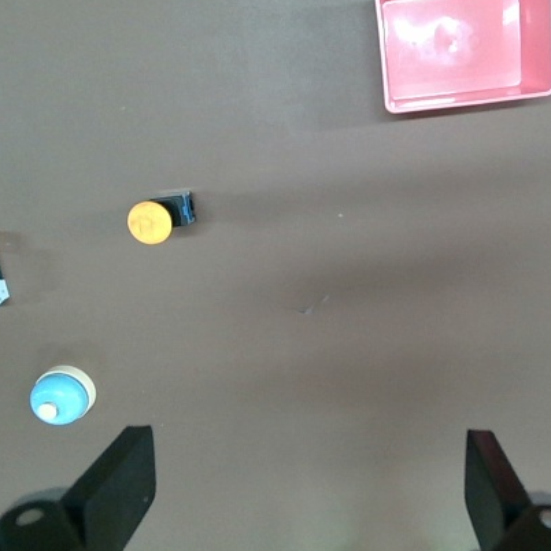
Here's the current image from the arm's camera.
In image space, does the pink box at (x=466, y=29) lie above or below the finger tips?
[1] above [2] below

[1] above

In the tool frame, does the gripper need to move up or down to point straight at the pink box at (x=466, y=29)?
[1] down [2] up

[2] up

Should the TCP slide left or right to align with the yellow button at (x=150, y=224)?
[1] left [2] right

[1] left

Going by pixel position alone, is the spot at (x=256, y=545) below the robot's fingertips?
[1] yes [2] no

[1] yes

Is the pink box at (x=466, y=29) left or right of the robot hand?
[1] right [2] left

[1] right

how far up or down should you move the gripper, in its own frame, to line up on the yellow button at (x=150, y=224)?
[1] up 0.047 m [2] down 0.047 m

[1] up 0.047 m

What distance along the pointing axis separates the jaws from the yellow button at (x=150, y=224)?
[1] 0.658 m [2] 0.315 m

[2] 0.315 m

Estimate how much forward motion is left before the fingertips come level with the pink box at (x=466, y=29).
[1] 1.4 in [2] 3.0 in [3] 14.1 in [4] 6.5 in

[3] 14.1 in

